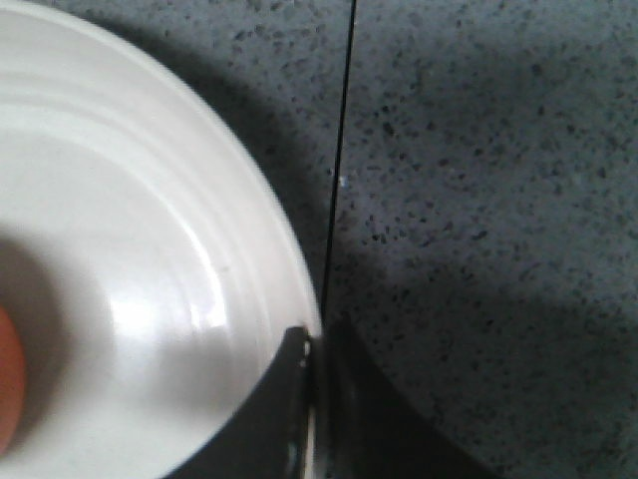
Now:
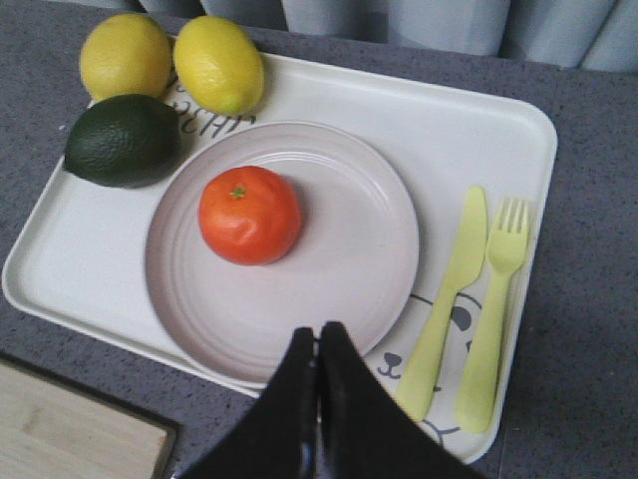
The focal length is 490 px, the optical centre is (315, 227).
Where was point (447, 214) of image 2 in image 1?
out of view
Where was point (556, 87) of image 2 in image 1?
out of view
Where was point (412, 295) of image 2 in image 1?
out of view
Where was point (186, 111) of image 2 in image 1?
out of view
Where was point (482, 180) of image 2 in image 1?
out of view
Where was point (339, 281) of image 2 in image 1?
out of view
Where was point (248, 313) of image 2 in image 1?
out of view
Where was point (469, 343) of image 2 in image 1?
out of view
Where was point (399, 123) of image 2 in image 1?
out of view
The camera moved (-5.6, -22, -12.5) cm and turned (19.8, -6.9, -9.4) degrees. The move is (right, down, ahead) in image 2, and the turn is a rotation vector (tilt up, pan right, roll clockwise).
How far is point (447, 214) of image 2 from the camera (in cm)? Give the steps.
Same point in image 1: out of view, so can't triangulate
Estimated depth ~ 35.9 cm
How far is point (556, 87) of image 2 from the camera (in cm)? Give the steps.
Same point in image 1: out of view, so can't triangulate
Estimated depth ~ 38.6 cm
